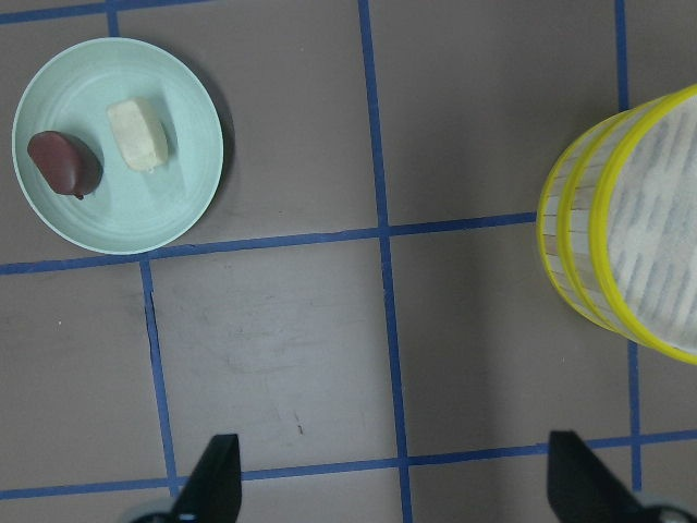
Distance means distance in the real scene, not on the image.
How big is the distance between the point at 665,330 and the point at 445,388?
20.5 centimetres

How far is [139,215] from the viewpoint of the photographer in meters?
0.498

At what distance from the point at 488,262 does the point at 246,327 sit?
0.252 m

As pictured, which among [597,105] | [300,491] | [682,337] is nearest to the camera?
[682,337]

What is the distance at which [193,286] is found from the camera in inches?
19.98

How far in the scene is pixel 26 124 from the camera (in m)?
0.476

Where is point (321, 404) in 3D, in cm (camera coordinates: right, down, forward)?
(-3.2, 14.8, 51.8)

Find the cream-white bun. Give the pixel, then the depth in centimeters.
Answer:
(139, 133), 45.0 centimeters

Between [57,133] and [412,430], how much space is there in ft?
1.461

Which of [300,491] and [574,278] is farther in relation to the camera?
[300,491]

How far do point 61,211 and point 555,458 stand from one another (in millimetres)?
498

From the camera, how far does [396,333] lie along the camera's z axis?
0.510 m

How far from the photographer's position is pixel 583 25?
18.93 inches

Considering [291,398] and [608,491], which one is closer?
[608,491]

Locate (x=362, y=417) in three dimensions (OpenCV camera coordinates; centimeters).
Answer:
(0.9, 16.2, 51.9)

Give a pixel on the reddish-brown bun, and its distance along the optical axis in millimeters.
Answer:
(62,163), 457 millimeters

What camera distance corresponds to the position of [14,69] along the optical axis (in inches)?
19.27

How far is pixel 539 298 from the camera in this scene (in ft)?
1.658

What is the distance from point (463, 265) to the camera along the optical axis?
503mm
